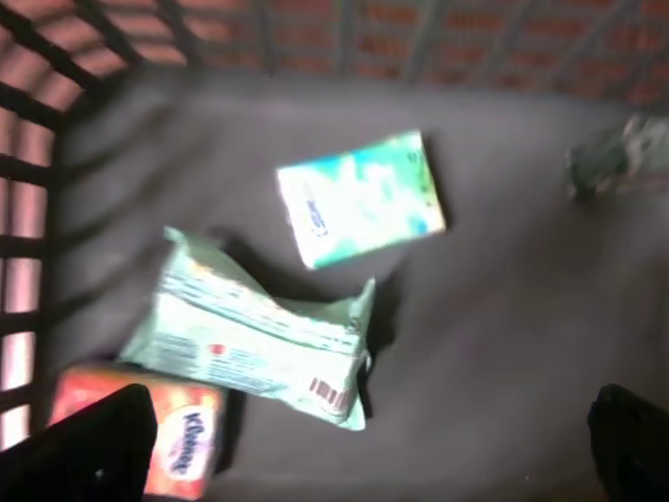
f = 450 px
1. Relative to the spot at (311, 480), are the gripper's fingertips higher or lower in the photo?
Higher.
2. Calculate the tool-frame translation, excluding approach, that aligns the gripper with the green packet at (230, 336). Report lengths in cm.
6.2 cm to the left / 5.3 cm down.
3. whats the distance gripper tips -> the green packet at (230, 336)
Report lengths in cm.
12.6 cm.
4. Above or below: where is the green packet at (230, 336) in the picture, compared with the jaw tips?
Above.
